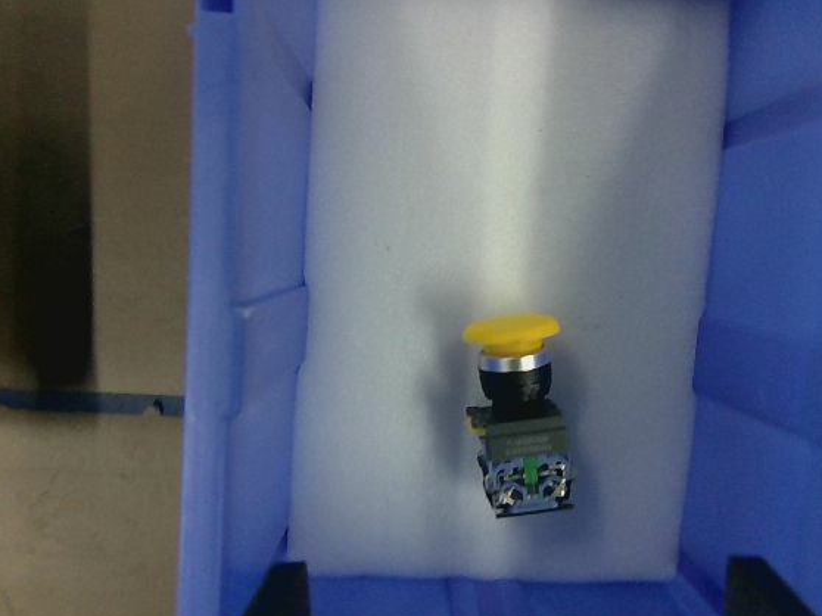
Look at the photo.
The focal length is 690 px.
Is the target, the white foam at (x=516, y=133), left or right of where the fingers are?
Right, that's it.

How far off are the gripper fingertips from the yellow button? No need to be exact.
My estimate: 0.12 metres.

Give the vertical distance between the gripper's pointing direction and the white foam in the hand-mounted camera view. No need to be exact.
Approximately 0.12 metres up.

